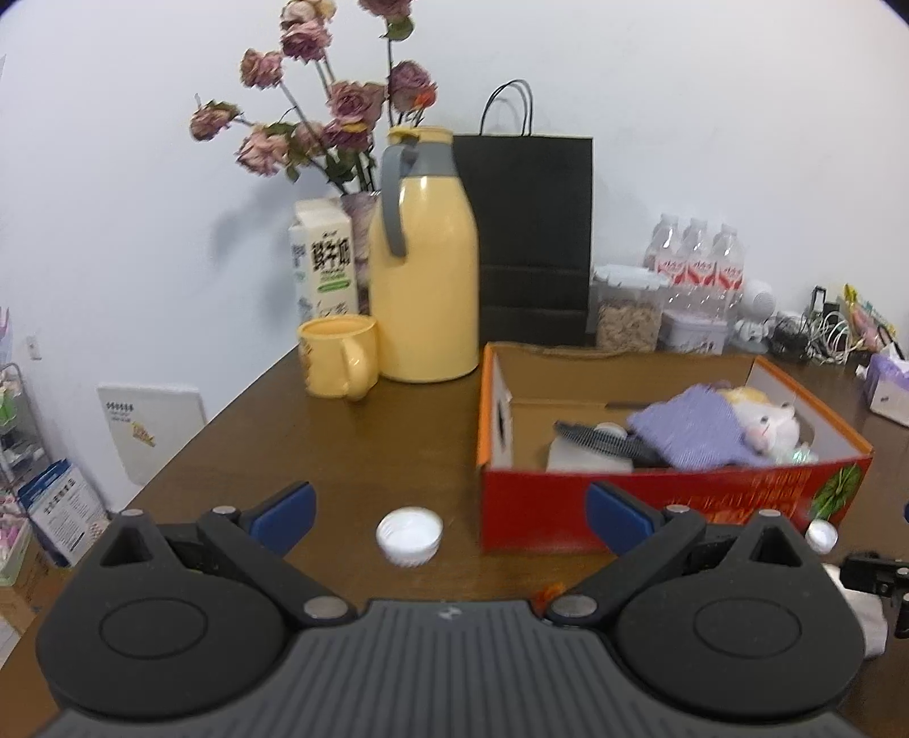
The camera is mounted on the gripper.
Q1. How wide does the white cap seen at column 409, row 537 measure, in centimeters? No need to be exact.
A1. 4 centimeters, roughly.

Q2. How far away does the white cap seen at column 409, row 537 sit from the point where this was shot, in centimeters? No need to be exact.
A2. 26 centimeters.

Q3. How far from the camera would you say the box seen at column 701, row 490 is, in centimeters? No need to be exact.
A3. The box seen at column 701, row 490 sits about 23 centimeters away.

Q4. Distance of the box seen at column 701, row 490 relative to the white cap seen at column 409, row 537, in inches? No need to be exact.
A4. My estimate is 7 inches.

